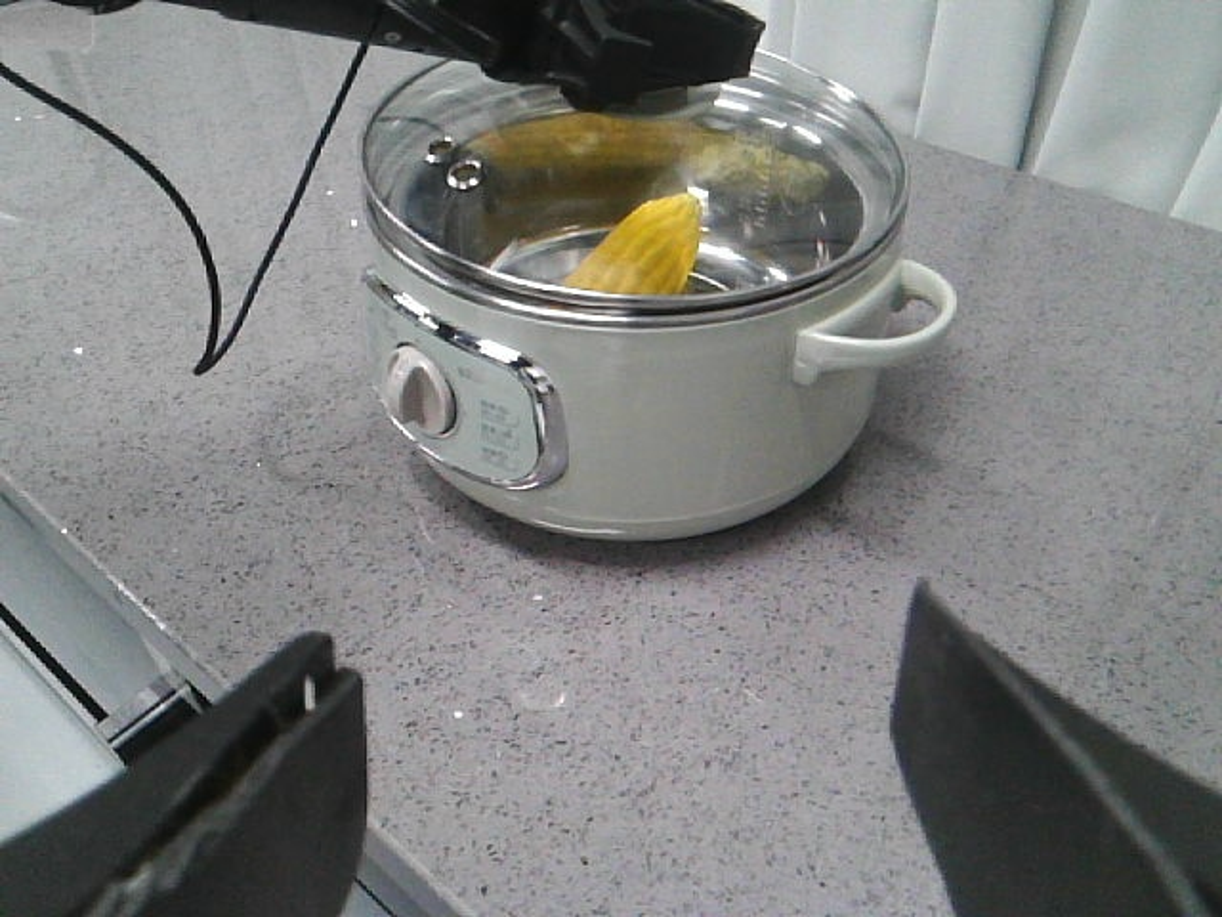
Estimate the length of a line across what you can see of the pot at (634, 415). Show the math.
True span ≈ 23.3 cm
Edges: (370, 306), (952, 289)
Span in the image = sqrt((952 - 370)^2 + (306 - 289)^2) = 582 px
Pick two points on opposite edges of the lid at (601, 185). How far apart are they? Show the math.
True span ≈ 22.8 cm
Edges: (368, 191), (906, 178)
Span in the image = sqrt((906 - 368)^2 + (191 - 178)^2) = 538 px
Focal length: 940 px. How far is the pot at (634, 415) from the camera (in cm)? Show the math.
Distance from the camera = focal length * true span / span in the image = 940 * 23.3 / 582 = 37.6 cm
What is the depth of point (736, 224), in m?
0.50
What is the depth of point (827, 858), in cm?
32.8
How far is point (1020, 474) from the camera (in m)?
0.47
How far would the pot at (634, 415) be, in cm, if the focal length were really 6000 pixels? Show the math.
Distance from the camera = focal length * true span / span in the image = 6000 * 23.3 / 582 = 240.2 cm
